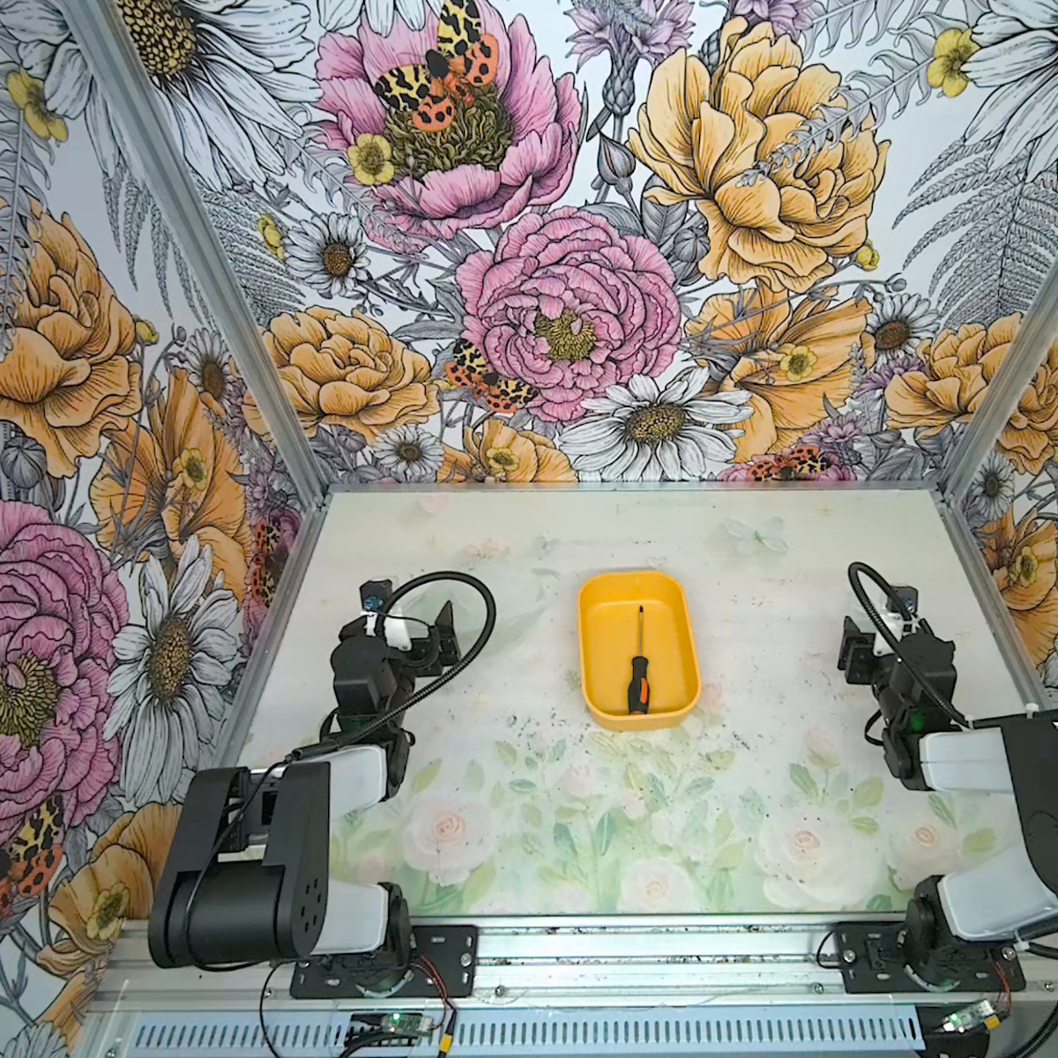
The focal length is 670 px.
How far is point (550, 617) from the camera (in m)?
1.063
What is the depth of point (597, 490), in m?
1.287
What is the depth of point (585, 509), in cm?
123.3
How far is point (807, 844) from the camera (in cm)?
84.1
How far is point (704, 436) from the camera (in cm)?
119.6
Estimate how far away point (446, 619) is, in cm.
83.9
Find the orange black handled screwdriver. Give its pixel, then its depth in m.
(640, 689), 0.939 m
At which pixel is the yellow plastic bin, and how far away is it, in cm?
(607, 610), 105.3 cm
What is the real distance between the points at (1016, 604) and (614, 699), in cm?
69.7
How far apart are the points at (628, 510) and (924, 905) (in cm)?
74.4
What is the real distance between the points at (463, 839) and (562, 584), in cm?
41.8
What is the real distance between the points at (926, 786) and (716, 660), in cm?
36.9
